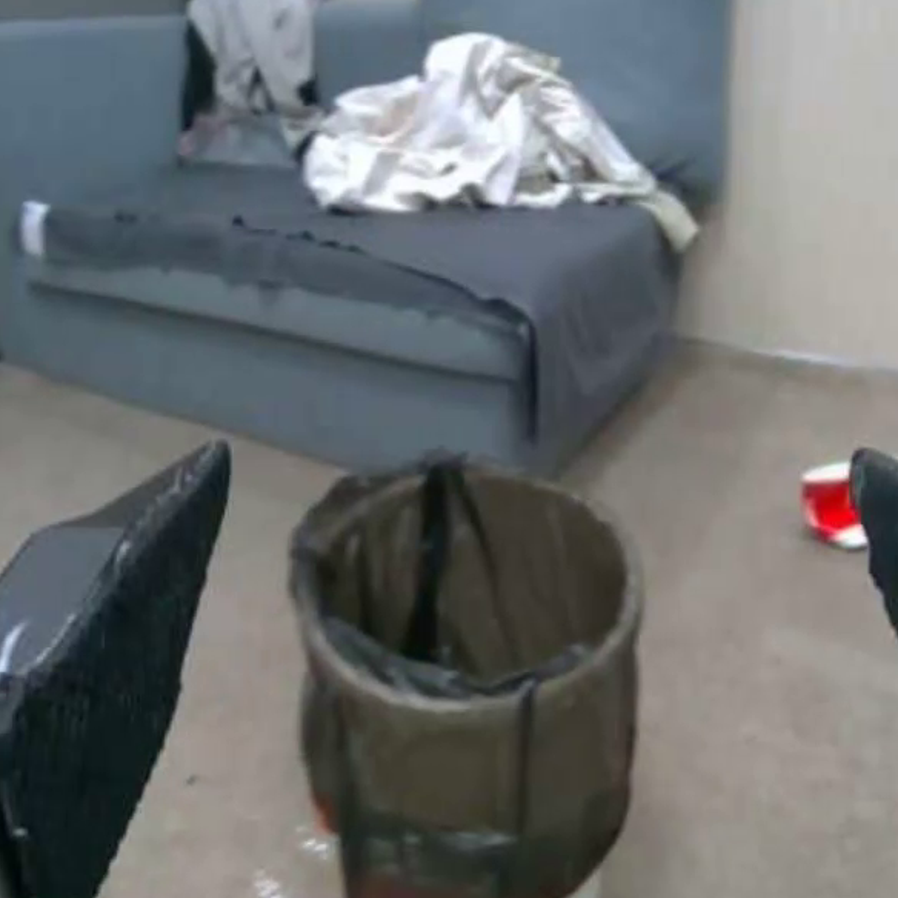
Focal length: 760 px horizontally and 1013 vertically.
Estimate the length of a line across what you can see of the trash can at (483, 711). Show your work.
Physical size ≈ 22.3 cm
Edge pixels: (300, 711), (637, 711)
Apparent size = 637 - 300 = 337 px
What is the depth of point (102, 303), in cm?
149.2
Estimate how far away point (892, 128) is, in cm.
135.3
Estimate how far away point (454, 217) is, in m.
1.231
